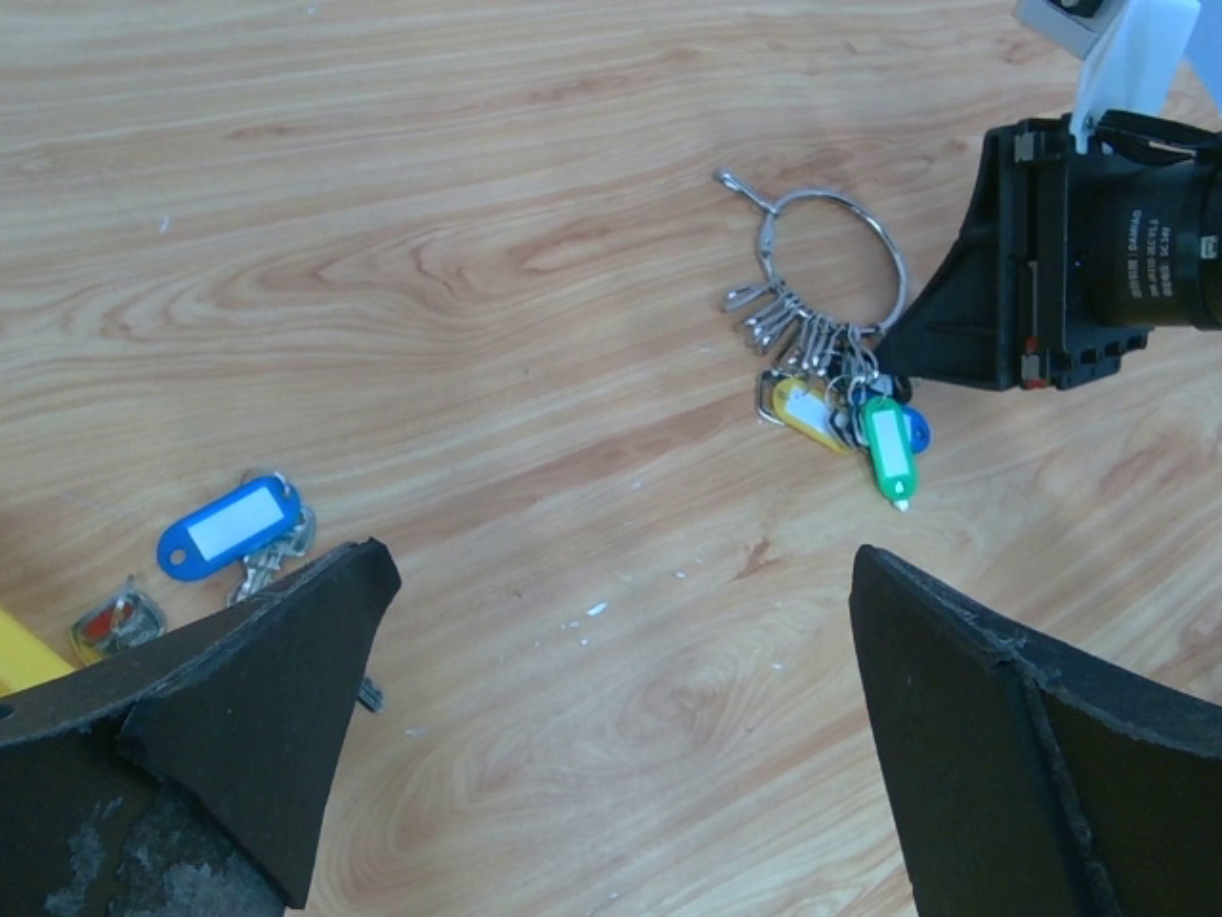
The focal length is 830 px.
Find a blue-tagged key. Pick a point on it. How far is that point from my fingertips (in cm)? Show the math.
Where the fingertips would meet: pixel (610, 563), depth ≈ 14.9 cm
Blue-tagged key: pixel (241, 524), depth ≈ 27.7 cm
Forward = object depth − fingertip depth = 27.7 − 14.9 = 12.8 cm
Right of the fingertips ≈ -12.5 cm
Down from the fingertips ≈ 0.2 cm
Straight-line distance = √(forward² + right² + down²) = √(12.8² + (-12.5)² + 0.2²) = 17.9 cm
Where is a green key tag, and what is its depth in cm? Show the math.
Pixel: (881, 411)
Edges: (878, 397), (905, 511)
Size in pixels = √((905 − 878)² + (511 − 397)²) = 117 px
Physical size ≈ 5.3 cm
Distance from the camera = focal length × physical size / size in pixels = 830 × 5.3 / 117 = 37.6 cm
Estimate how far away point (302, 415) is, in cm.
30.3
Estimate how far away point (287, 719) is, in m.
0.109
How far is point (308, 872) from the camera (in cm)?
12.0
